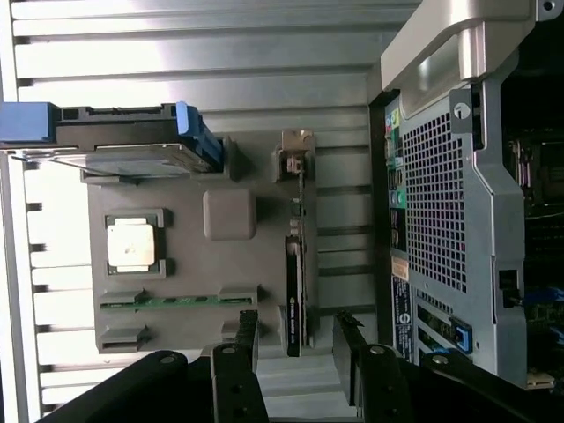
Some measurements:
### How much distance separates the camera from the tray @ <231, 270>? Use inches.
About 13.2 in.

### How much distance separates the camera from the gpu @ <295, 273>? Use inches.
About 10.3 in.

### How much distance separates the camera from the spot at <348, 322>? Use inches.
About 5.4 in.

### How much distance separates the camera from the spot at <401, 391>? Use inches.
About 3.2 in.

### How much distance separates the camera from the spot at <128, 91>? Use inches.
About 13.2 in.

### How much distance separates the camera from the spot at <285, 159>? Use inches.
About 11.8 in.

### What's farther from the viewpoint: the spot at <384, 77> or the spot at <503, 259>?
The spot at <384, 77>.

